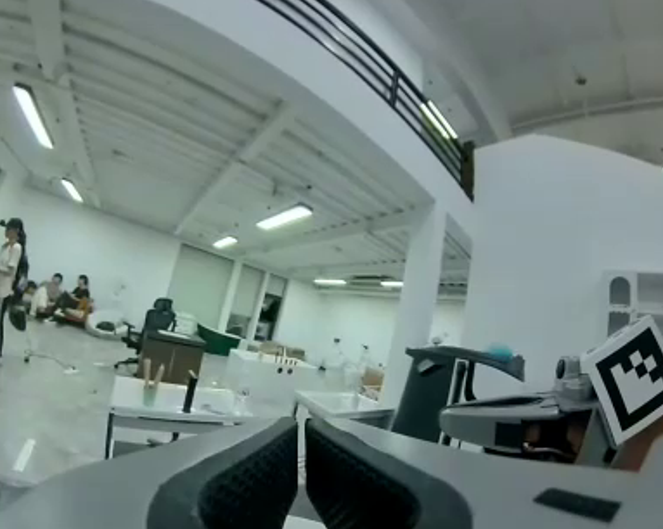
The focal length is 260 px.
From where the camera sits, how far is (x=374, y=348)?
4.975 metres

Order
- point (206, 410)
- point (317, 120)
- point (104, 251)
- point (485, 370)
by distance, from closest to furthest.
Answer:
point (206, 410)
point (485, 370)
point (317, 120)
point (104, 251)

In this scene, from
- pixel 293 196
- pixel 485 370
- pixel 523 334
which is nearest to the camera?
pixel 485 370

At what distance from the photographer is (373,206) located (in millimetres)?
3265

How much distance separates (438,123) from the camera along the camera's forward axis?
9.708 ft

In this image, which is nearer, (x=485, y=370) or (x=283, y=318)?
(x=485, y=370)

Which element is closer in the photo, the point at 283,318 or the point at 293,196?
the point at 293,196

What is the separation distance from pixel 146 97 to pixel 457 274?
5.035 metres

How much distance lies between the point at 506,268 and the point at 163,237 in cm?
536.5

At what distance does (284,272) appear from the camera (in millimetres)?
5177

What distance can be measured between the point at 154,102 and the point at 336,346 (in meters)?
4.886

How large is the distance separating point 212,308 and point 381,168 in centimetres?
413.8

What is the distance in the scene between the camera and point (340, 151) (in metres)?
2.341

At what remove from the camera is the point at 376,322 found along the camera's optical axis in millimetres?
5204

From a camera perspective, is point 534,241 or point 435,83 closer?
point 534,241

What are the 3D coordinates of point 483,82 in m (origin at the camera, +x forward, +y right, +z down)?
(4.074, 2.853, -3.369)

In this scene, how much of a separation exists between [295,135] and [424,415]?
7.762ft

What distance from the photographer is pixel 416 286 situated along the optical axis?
226.0cm

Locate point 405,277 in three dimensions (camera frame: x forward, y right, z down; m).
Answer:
(2.362, 0.677, 0.113)

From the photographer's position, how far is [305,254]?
16.433 feet

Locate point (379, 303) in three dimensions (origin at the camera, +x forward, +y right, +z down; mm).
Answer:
(5332, 1003, 791)

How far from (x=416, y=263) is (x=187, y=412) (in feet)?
6.829

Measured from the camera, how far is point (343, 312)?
208.10 inches
